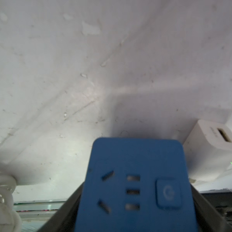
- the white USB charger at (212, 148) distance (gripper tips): 2.3 inches
